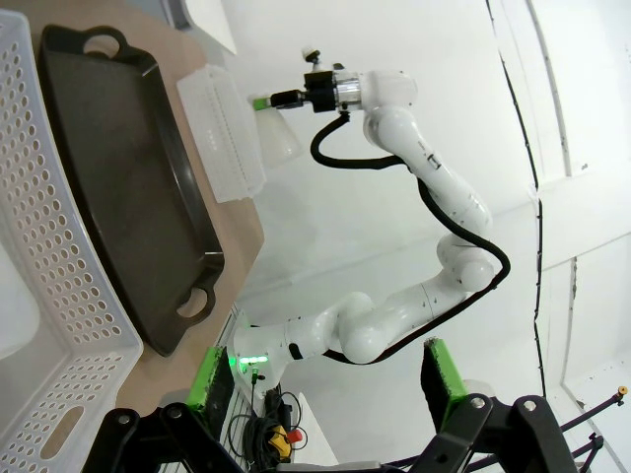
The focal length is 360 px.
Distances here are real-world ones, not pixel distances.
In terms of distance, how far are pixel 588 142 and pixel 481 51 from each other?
624mm

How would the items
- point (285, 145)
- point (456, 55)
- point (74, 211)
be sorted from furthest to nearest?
point (456, 55) > point (285, 145) > point (74, 211)

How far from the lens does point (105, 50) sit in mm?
396

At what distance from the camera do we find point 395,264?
1351 mm

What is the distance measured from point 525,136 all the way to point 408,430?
148.5 cm

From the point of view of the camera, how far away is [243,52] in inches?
45.39

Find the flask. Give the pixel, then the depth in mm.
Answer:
[280, 139], 755 mm

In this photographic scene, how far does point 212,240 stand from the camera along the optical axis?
24.64 inches

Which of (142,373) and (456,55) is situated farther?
(456,55)

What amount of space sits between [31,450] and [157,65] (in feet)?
1.863

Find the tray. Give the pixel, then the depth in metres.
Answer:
(129, 186), 0.442 metres

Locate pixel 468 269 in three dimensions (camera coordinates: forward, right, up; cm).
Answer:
(67.6, 32.7, -5.1)

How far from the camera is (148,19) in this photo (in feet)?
1.771

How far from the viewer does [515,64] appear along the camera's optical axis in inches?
42.91

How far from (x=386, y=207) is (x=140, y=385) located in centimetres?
106.3

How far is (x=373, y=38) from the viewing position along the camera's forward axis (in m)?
1.109

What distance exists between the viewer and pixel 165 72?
58.9 cm

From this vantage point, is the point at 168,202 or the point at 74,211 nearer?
the point at 74,211

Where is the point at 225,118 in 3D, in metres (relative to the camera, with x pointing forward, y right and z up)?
(0.683, -0.167, 0.254)
